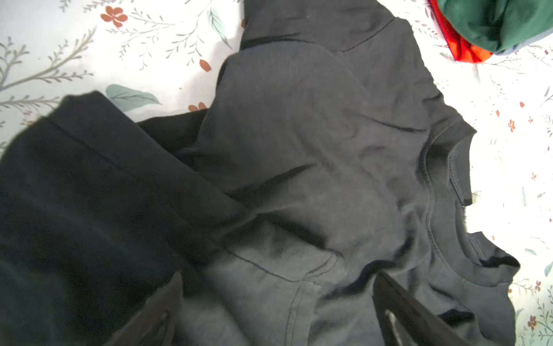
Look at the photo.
Please say distance from gripper finger tip until the red shirt at (461, 49). I need it in mm. Roughly is fine. Answer in JSON.

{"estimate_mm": 312}

